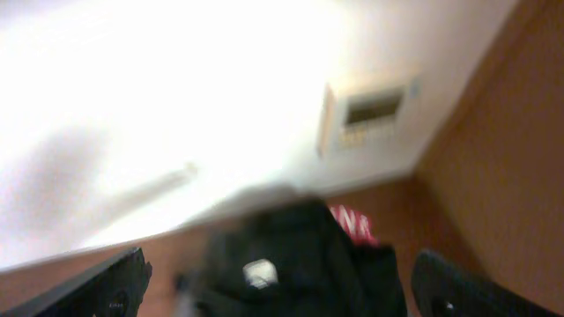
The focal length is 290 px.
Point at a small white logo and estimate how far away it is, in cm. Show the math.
Pixel: (259, 271)
Opposite edges: (246, 278), (275, 269)
Size in pixels = √((275 - 246)² + (278 - 269)²) = 30 px
Actual size ≈ 3.8 cm
Distance = focal length × actual size / size in pixels = 290 × 3.8 / 30 = 36.7 cm
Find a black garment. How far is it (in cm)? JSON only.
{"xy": [337, 276], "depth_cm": 33.1}
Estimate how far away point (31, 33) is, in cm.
22.4
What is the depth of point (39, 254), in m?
0.468
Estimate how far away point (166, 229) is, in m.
0.507
